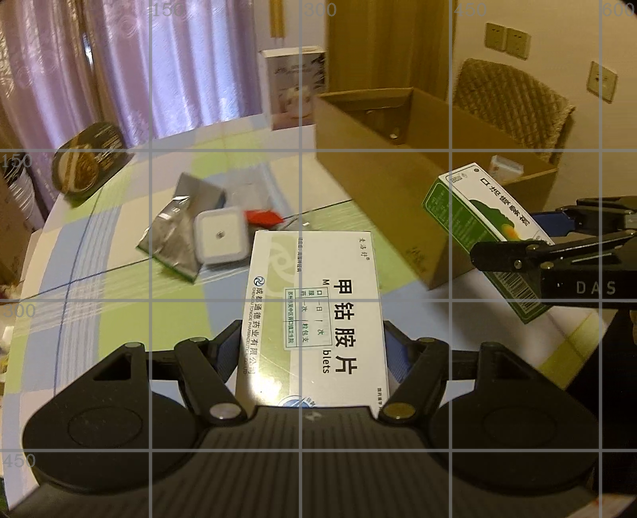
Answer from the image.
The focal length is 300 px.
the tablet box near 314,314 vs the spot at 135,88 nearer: tablet box near 314,314
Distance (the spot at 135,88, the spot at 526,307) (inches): 64.7
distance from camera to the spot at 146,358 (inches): 3.3
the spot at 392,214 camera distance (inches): 13.6
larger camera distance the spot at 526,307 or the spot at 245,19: spot at 245,19
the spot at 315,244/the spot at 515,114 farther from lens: spot at 515,114
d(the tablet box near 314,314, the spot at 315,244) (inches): 1.7
